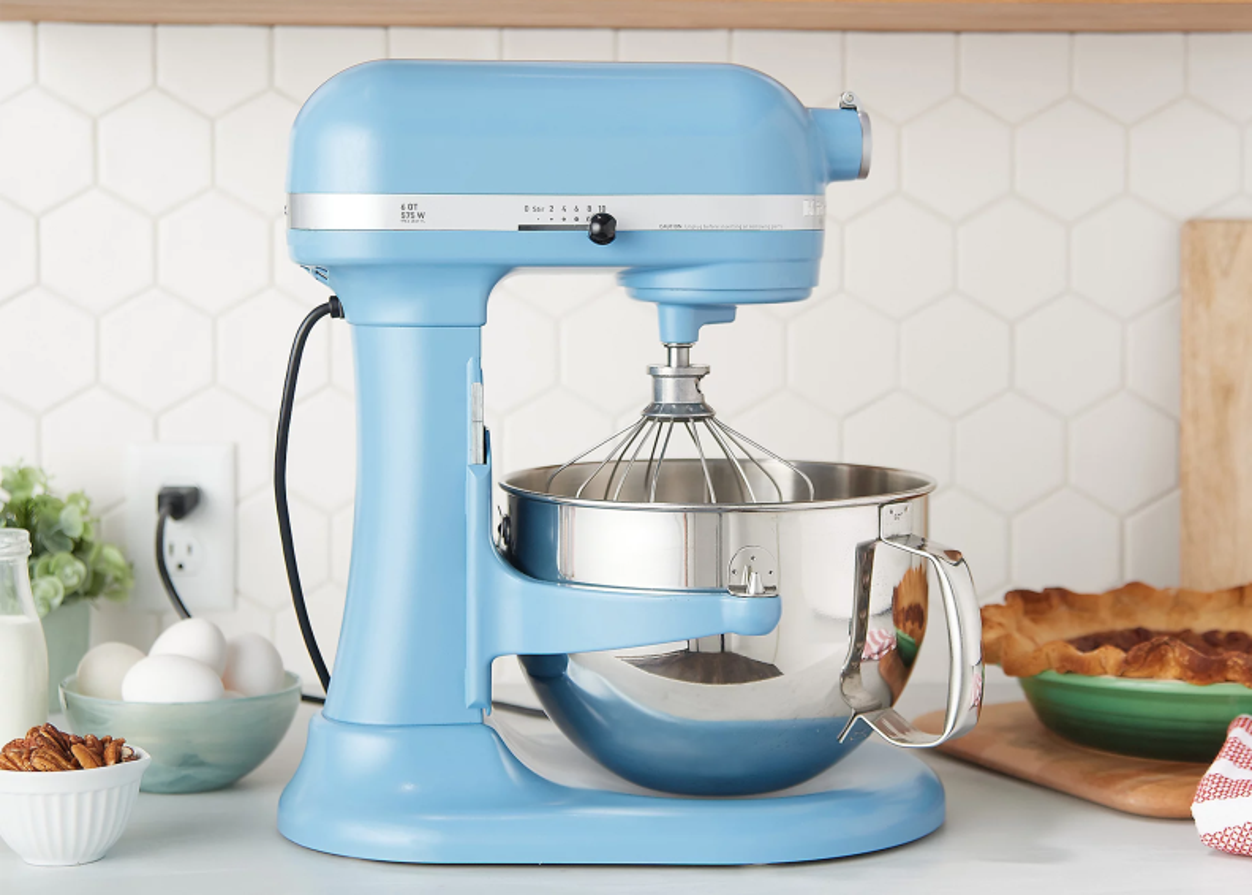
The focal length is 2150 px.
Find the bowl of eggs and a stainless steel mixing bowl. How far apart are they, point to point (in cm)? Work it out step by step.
Bowl of eggs: pixel (187, 704), depth ≈ 121.7 cm
Stainless steel mixing bowl: pixel (732, 674), depth ≈ 111.6 cm
Difference in the image plane ≈ 30.5 cm
Depth difference = 121.7 − 111.6 = 10.1 cm
Distance = √(difference in the image plane² + depth difference²) = √(30.5² + 10.1²) = 32.1 cm
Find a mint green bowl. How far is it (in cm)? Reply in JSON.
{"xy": [190, 732], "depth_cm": 122.0}
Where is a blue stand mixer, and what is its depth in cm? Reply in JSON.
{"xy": [623, 543], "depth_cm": 111.7}
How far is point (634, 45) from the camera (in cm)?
149.7
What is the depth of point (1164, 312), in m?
1.551
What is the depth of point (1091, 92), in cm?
153.4
